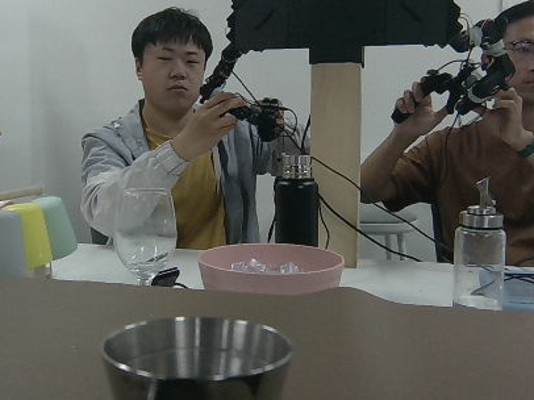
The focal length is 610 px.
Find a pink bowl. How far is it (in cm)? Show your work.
Location: (220, 273)
Endpoints: (200, 269), (342, 269)
Size in the image = 342 - 200 = 142 px
Real size ≈ 17.9 cm
Distance = focal length × real size / size in the image = 610 × 17.9 / 142 = 76.9 cm
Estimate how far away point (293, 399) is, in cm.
37.9
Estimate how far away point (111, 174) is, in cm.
133.0
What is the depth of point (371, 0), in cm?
114.2
